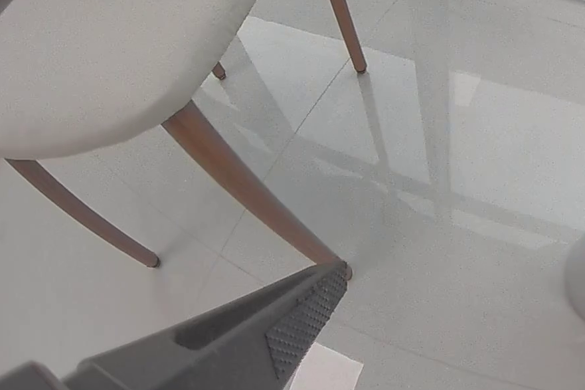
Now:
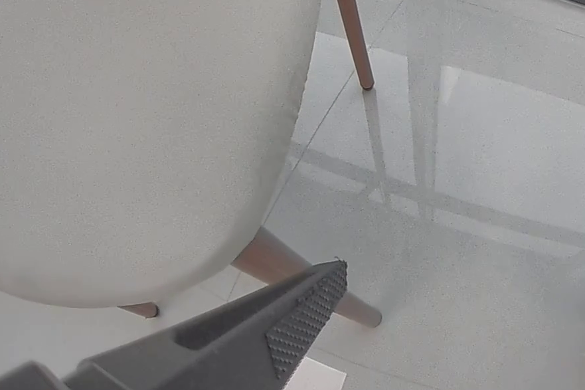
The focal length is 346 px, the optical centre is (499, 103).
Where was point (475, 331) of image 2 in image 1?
[439, 294]
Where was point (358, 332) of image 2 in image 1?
hidden
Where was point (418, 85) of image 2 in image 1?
[407, 68]
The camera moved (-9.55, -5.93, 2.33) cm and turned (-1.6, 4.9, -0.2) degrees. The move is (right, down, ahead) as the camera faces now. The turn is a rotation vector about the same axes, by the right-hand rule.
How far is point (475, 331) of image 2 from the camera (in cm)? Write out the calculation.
Same point in image 1: (439, 294)
Lens distortion: too large to triangulate
Estimated depth ≈ 44.3 cm
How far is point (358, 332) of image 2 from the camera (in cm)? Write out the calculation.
Same point in image 1: hidden, so can't triangulate
Estimated depth ≈ 41.2 cm
